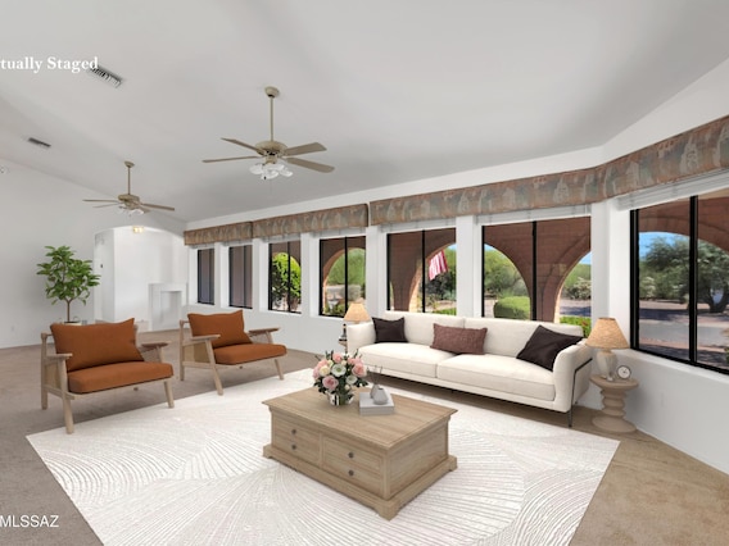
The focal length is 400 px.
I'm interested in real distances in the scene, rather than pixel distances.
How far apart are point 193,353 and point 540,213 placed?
449 cm

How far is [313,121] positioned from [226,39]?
1.28m

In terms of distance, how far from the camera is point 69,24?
11.8 feet

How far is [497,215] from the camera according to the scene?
5002mm

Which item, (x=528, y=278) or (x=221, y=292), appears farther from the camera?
(x=221, y=292)

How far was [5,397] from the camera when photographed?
4.50 meters

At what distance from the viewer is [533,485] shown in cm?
265

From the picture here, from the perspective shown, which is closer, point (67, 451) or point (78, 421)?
point (67, 451)

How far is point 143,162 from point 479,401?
6232 mm

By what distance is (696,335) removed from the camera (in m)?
3.38

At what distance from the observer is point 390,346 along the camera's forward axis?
198 inches

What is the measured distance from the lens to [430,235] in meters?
5.93

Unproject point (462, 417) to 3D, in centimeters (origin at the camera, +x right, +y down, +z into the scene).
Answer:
(94, 138, 384)

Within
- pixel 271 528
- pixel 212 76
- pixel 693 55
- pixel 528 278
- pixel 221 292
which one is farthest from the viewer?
pixel 221 292

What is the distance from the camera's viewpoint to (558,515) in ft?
7.63

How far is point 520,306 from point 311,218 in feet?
11.9

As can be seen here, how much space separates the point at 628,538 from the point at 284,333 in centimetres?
618

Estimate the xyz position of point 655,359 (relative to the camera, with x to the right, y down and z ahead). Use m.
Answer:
(2.58, 0.77, 3.59)

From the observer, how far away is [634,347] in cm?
392

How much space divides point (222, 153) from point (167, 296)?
619cm

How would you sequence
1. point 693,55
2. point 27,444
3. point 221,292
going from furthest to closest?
point 221,292, point 27,444, point 693,55

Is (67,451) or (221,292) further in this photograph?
(221,292)

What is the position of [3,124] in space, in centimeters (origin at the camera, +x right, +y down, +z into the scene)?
(-553, -227, 606)
